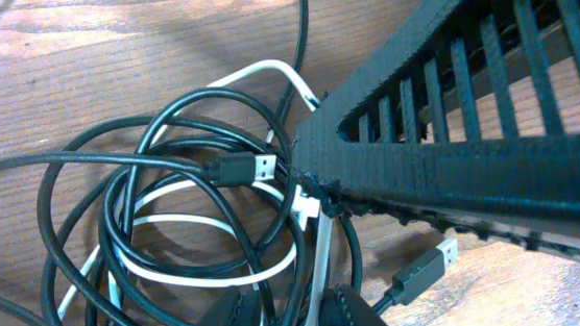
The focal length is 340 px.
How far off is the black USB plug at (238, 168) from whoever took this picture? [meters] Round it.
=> About 0.15 meters.
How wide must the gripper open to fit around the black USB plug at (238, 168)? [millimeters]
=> About 14 millimeters.
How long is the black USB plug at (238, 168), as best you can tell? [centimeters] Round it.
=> About 3 centimeters.
